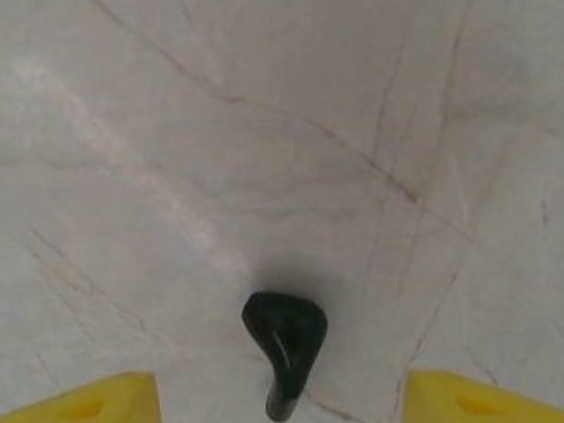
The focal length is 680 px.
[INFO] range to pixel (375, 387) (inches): 6
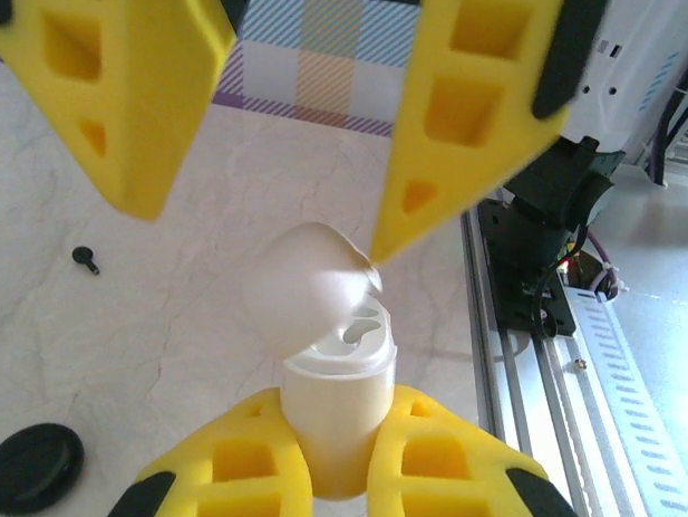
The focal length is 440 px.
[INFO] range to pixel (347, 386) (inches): 3
